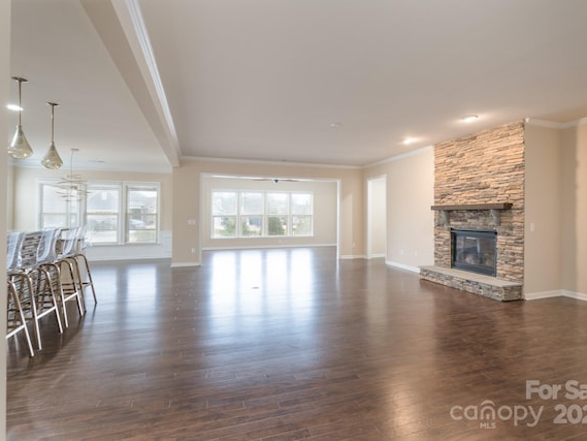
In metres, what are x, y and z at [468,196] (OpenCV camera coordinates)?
(3.20, -0.43, 5.49)

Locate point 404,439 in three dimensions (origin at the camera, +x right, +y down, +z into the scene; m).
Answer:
(0.65, 1.27, 1.77)

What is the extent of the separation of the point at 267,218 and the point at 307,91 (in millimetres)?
8748

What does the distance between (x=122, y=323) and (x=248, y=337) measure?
1611mm

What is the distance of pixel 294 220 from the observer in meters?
12.5

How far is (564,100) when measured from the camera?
3796 mm

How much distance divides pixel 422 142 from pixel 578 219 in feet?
9.19

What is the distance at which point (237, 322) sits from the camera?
3.73 m

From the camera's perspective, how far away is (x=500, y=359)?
2697 mm

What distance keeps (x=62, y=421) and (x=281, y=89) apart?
3499 mm

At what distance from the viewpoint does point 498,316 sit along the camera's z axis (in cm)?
387

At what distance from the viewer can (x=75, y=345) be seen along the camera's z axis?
3.10 meters

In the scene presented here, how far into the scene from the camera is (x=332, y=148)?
671 cm

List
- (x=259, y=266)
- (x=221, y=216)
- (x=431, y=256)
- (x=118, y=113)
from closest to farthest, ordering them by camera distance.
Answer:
(x=118, y=113), (x=431, y=256), (x=259, y=266), (x=221, y=216)

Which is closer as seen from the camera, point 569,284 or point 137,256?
point 569,284

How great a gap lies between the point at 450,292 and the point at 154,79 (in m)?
5.20

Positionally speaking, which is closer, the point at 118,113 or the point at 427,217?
the point at 118,113

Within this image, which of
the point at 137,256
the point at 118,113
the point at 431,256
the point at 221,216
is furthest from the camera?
the point at 221,216

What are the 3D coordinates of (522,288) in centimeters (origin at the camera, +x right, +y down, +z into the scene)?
(357, 106, 466)

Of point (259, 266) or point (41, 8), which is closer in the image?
point (41, 8)

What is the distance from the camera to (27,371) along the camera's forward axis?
2.60 m

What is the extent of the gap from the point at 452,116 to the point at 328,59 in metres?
2.53

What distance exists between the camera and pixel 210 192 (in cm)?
1157
